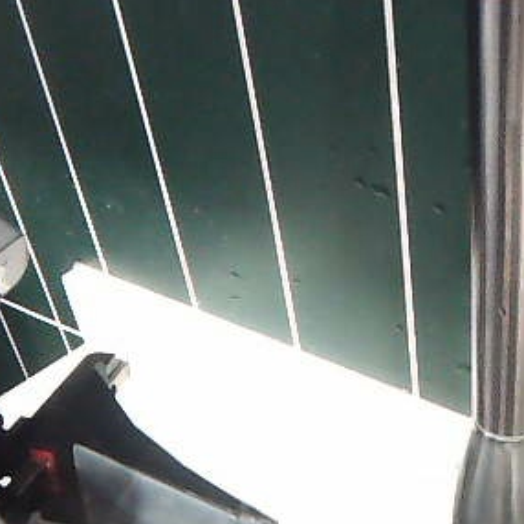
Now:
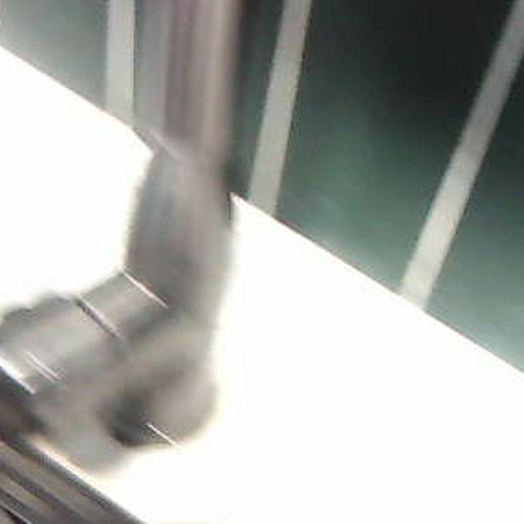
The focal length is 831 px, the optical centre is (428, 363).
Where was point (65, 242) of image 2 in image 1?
[389, 512]
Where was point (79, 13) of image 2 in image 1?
[380, 318]
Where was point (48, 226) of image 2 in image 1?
[373, 499]
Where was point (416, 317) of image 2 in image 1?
out of view
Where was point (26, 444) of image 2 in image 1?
out of view
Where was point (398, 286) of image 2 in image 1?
out of view
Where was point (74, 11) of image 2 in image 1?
[375, 318]
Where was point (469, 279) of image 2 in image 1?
out of view
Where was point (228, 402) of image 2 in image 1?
out of view
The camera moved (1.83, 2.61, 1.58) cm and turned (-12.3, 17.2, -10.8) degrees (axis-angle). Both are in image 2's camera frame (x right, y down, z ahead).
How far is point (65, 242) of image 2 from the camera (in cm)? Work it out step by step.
In image 1: (389, 512)
Lens distortion: small
Corrected for the turn = (389, 512) rotated by (12.3, -17.2, 10.8) degrees = (118, 301)
Disparity in y = 301 - 242 = 59 px
Pixels from centre = 301 - 363 = -62 px
Depth = (focal length · move down - pixels from centre · move ahead) / disparity = (831 · 2.61 - (-62) · 1.58) / 59 = (2168.91 - (-97.96)) / 59 = 2266.87 / 59 = 38.4 cm
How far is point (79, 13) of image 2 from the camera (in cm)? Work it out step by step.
In image 1: (380, 318)
Lens distortion: small
Corrected for the turn = (380, 318) rotated by (12.3, -17.2, 10.8) degrees = (139, 90)
Disparity in y = 90 - 13 = 77 px
Pixels from centre = 90 - 363 = -273 px
Depth = (focal length · move down - pixels from centre · move ahead) / disparity = (831 · 2.61 - (-273) · 1.58) / 77 = (2168.91 - (-431.34)) / 77 = 2600.25 / 77 = 33.8 cm
